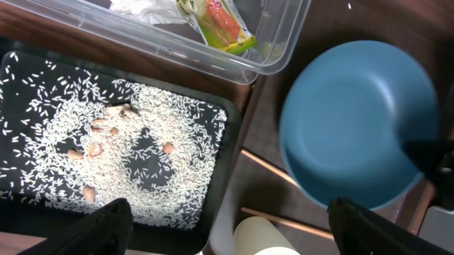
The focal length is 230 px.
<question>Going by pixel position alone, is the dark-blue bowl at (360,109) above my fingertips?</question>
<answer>yep</answer>
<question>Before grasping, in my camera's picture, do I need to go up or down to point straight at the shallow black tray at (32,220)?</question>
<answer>down</answer>
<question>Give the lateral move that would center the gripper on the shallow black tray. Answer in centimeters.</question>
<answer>left 21.8 cm</answer>
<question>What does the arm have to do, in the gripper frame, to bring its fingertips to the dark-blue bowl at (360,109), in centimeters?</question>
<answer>right 18.1 cm, then down 4.4 cm, then forward 22.4 cm</answer>
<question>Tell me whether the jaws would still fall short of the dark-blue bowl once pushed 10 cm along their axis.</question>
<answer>yep</answer>
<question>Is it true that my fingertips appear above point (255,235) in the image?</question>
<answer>yep</answer>
